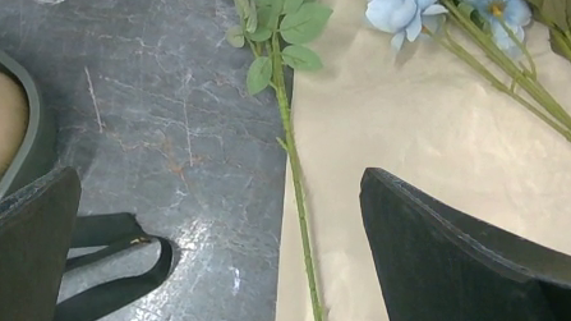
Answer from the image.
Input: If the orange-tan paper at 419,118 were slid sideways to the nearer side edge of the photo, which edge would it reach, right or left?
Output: Right.
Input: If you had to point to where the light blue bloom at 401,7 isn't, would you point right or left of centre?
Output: Left.
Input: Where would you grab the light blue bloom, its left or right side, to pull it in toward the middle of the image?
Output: Left.
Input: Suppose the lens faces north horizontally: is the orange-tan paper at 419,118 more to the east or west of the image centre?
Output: East.
